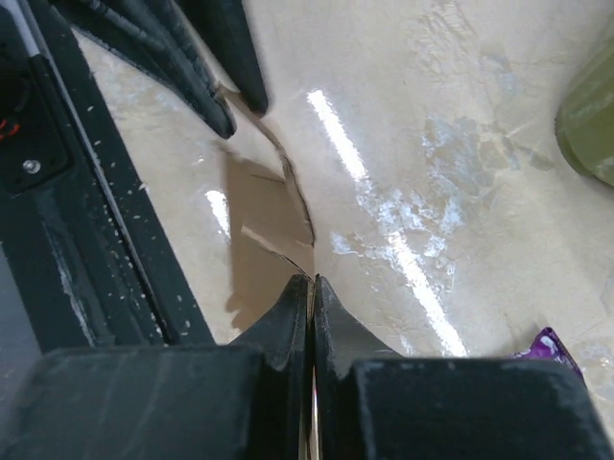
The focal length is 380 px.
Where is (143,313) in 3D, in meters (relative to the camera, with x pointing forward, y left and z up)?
(0.345, 0.157, -0.072)

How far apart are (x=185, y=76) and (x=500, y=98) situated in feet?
1.010

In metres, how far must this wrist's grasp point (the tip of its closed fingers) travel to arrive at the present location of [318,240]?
0.191

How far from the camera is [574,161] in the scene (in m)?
0.314

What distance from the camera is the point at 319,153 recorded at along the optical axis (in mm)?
348

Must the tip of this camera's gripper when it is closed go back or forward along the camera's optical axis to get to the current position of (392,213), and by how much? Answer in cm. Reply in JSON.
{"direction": "forward", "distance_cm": 18.6}

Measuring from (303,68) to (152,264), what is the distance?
0.772 ft

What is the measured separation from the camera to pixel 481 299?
31.9cm

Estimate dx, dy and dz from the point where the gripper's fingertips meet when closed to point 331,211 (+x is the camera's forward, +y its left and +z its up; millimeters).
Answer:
(192, -17, 40)

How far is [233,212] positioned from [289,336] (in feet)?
0.915

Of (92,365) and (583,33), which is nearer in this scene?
(92,365)

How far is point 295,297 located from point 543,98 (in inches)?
13.20

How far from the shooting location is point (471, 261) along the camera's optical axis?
0.324 m

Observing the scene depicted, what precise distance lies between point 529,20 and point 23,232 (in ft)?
1.694

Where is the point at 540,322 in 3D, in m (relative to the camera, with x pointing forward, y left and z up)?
(0.313, -0.189, -0.073)

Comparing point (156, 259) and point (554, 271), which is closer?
point (554, 271)

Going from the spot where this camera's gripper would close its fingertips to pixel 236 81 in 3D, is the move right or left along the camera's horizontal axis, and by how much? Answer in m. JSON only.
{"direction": "left", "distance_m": 0.030}

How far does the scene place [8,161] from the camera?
36.9 centimetres

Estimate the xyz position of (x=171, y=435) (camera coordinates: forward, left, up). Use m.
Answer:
(0.029, 0.011, -0.016)

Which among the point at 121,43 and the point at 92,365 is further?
the point at 121,43

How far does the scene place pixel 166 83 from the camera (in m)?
0.134

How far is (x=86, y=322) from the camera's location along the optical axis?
1.130ft

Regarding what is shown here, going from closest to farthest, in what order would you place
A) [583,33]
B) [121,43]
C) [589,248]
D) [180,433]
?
[180,433] < [121,43] < [589,248] < [583,33]

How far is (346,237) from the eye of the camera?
337mm

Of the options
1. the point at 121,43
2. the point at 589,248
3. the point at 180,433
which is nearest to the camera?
the point at 180,433

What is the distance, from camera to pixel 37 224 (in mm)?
360

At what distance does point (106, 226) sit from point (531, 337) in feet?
1.292
